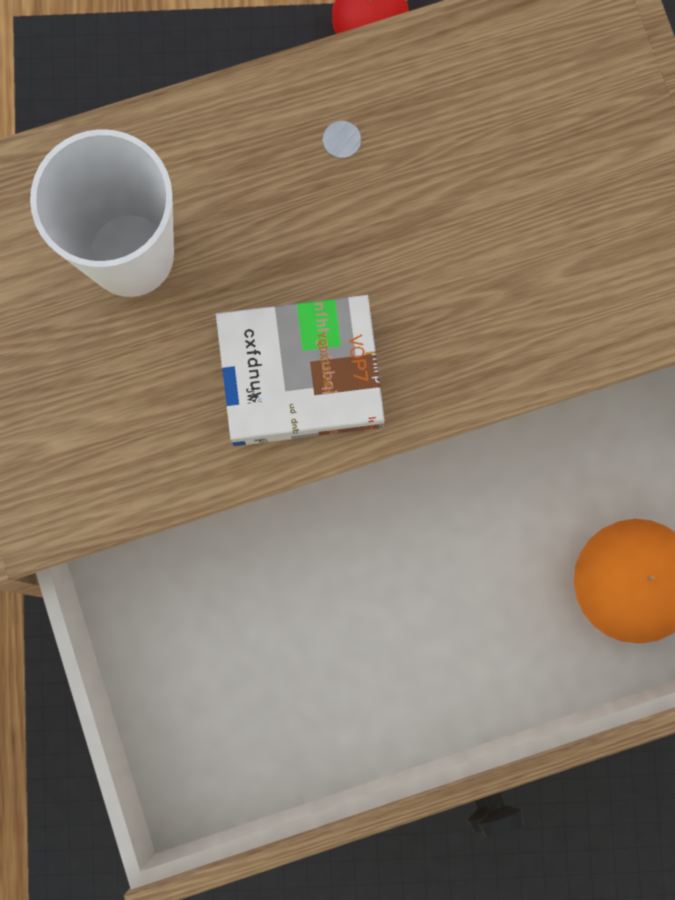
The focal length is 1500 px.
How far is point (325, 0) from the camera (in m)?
2.187
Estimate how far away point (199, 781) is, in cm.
94.3
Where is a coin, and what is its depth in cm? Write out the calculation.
Location: (342, 139)
Endpoints: (322, 139), (360, 139)
Size in pixels = 360 - 322 = 38 px
True size ≈ 2.2 cm
Distance = focal length × true size / size in pixels = 1500 × 2.2 / 38 = 86.8 cm
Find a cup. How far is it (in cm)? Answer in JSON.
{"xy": [107, 210], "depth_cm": 85.9}
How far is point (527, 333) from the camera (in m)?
0.869
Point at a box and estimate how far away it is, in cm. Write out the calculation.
Location: (300, 370)
Endpoints: (223, 380), (376, 361)
Size in pixels = √((376 - 223)² + (380 - 361)²) = 154 px
True size ≈ 8.6 cm
Distance = focal length × true size / size in pixels = 1500 × 8.6 / 154 = 83.8 cm
